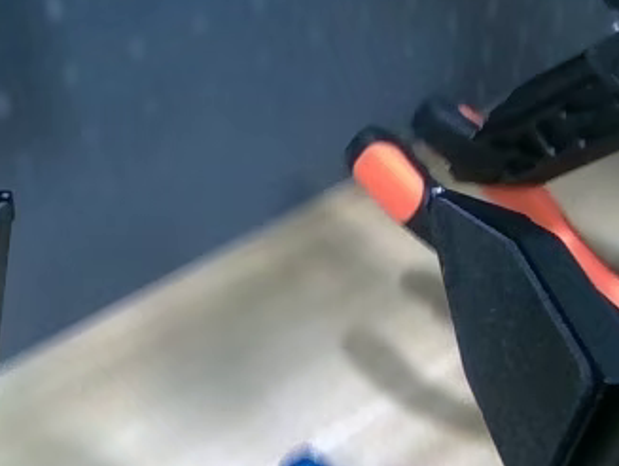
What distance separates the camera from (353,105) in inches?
12.49

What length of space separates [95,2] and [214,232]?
121 millimetres

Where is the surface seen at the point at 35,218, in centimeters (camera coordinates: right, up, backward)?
(-9.7, 0.5, -25.1)

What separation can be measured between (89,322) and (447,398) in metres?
0.144

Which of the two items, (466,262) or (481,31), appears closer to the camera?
(466,262)

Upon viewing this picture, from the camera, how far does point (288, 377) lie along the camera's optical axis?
0.292 meters

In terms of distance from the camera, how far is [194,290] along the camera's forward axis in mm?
319

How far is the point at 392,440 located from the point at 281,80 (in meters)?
0.138

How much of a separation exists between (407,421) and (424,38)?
156 mm

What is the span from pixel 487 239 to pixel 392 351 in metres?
0.195

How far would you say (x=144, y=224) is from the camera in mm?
285

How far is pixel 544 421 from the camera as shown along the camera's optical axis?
0.317ft

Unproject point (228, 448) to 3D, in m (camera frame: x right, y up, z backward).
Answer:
(-0.030, -0.078, -0.271)

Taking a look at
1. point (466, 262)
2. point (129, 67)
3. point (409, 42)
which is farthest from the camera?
point (409, 42)

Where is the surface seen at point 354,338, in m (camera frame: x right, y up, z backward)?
(0.017, -0.042, -0.305)

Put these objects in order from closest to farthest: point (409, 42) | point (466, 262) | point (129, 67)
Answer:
1. point (466, 262)
2. point (129, 67)
3. point (409, 42)

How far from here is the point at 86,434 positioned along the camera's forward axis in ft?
0.894

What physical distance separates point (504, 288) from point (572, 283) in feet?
0.033

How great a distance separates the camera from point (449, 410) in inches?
11.15

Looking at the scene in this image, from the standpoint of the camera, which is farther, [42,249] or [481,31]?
[481,31]

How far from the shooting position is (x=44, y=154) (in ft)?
0.783

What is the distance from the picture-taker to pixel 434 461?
27.0 cm
